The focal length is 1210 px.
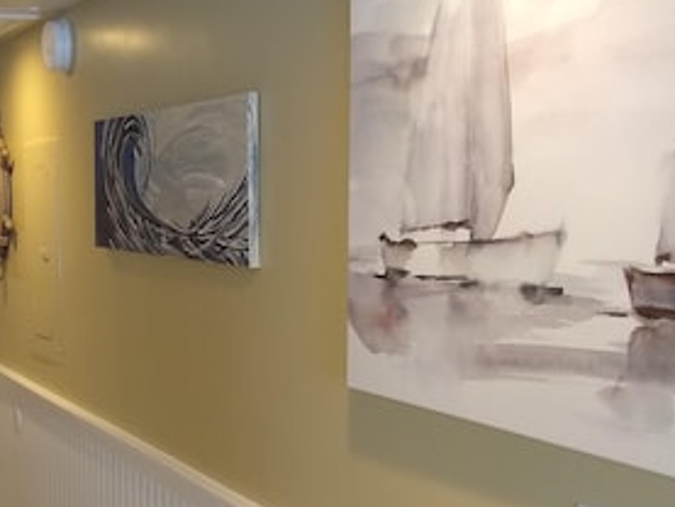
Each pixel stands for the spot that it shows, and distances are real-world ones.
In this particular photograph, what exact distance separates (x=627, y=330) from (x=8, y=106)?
2825 mm

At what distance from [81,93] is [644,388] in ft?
6.96

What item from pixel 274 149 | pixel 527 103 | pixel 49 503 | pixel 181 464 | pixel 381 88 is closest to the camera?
pixel 527 103

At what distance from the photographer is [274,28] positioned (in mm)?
2105

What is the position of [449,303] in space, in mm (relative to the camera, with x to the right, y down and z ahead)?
(143, 66, 1580)

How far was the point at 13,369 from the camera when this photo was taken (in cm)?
379

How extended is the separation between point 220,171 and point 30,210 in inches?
57.2

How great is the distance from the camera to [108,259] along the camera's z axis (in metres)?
2.90

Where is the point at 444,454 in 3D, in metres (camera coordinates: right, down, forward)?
(0.14, 0.27, 1.65)

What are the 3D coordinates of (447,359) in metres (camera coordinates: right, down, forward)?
(0.14, 0.14, 1.58)

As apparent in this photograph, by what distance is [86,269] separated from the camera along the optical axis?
306 centimetres

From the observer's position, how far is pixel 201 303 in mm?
2395

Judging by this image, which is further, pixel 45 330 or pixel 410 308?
pixel 45 330

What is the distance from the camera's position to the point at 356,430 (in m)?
1.86

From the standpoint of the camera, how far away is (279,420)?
2.10 metres

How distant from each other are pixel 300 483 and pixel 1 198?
208 centimetres

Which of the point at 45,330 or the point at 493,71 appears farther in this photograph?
the point at 45,330

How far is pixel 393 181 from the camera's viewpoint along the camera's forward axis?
5.56ft

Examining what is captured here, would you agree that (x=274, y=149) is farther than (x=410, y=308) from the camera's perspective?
Yes

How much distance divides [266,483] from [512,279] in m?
0.85

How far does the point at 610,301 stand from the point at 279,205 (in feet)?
2.82

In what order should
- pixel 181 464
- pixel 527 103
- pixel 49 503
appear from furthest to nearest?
pixel 49 503 → pixel 181 464 → pixel 527 103

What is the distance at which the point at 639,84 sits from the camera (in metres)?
1.30
